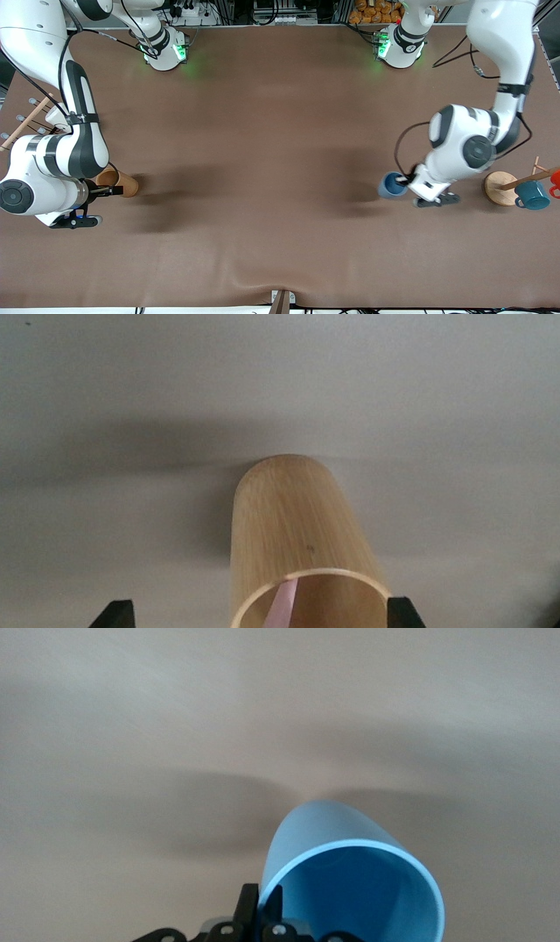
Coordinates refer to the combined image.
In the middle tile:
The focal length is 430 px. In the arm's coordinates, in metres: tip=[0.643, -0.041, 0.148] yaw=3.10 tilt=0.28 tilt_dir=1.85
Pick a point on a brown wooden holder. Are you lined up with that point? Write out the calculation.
Brown wooden holder: pixel (305, 563)
Going straight down, the gripper lands at: (253, 454)
Error right in the image ~ 0.020 m
Error up in the image ~ -0.006 m
Image right, in the arm's axes = (cos(yaw), sin(yaw)) = (cos(3.10), sin(3.10)) = (-0.999, 0.042)
Image up, in the arm's axes = (-sin(yaw), cos(yaw)) = (-0.042, -0.999)
Move = error right * image right + error up * image up = 0.020 * (-0.999, 0.042) + (-0.006) * (-0.042, -0.999) = (-0.020, 0.007) m
New position = tip + move = (0.643, -0.041) + (-0.020, 0.007) = (0.623, -0.034) m
Distance to move = sqrt((-0.020)**2 + 0.007**2) = 0.021 m
Lined up (within 0.02 m)? 0.021 >= 0.02, so no
